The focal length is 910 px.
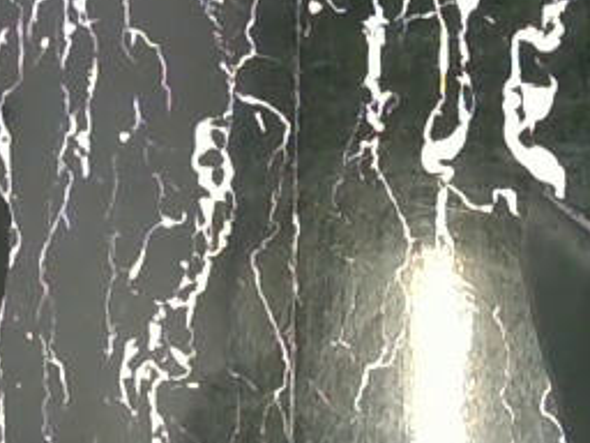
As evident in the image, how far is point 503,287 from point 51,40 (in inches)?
12.14

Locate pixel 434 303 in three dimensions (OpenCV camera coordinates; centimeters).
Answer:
(6.2, 3.6, 41.5)

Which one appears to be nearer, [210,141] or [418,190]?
[418,190]

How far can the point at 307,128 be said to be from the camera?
17.68 inches

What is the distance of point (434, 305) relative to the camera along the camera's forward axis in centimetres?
41.5

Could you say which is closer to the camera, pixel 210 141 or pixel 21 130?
pixel 210 141

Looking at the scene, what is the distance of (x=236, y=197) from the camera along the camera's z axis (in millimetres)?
470

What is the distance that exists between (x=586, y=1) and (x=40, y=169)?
326 mm

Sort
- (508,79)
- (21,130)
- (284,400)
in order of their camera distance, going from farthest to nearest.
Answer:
(21,130) > (284,400) > (508,79)

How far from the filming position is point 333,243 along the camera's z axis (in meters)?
0.441

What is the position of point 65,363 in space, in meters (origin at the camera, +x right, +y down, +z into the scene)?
(-0.131, 0.080, 0.524)

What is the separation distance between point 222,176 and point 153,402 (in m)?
0.126

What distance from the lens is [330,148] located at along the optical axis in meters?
0.443

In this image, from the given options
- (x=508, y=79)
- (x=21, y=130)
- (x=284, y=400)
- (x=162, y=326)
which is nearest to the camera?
(x=508, y=79)

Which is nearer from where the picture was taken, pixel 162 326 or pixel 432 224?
pixel 432 224

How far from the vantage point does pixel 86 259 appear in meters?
0.519

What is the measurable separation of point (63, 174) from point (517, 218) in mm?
270

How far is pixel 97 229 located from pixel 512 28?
0.256 m

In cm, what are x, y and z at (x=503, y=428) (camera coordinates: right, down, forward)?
(8.8, 8.6, 39.9)

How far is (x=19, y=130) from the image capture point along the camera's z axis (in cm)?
54.9

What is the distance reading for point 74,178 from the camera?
52.6cm

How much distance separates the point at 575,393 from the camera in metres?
0.131

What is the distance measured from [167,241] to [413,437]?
0.165 metres
